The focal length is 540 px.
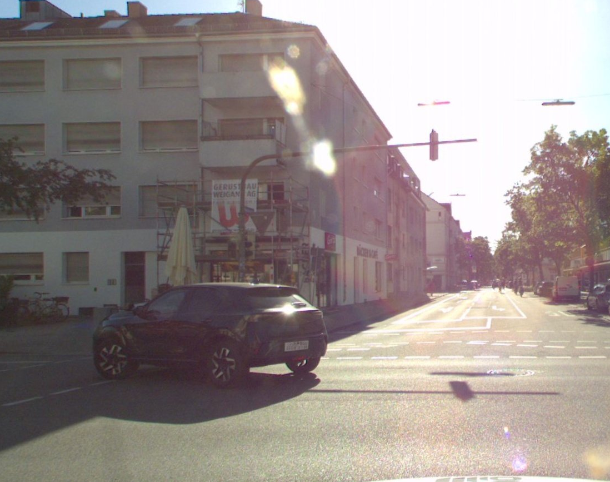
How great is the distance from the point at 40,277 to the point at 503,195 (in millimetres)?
47103

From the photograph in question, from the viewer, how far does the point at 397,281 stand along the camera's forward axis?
4473 centimetres

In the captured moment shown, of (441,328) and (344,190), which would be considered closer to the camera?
(441,328)

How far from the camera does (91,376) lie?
10.8 meters

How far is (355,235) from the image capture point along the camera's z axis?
31.0 metres

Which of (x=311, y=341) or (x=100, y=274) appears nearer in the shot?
(x=311, y=341)

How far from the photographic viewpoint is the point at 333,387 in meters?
7.82

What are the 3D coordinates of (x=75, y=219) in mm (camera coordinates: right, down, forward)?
(-9279, -804, 27640)

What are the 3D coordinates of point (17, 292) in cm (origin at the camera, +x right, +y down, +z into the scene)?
(-1171, 233, 2824)

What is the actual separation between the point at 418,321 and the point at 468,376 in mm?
14703

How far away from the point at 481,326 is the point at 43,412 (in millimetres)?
13443

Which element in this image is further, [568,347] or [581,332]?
[581,332]

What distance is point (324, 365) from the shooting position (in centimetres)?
912

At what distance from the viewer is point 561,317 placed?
67.7ft

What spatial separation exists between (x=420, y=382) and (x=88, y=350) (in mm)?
10710

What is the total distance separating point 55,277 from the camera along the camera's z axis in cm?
2774

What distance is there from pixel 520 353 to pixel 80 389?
7.52 meters

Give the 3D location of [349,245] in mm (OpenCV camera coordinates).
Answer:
(2577, 230, 29766)

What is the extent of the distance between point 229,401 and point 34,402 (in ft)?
8.62

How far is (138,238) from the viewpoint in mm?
26653

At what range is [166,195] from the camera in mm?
23468

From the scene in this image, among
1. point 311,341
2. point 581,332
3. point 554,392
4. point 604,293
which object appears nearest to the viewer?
point 554,392

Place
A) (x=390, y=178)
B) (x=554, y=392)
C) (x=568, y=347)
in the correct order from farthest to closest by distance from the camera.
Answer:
(x=390, y=178), (x=568, y=347), (x=554, y=392)
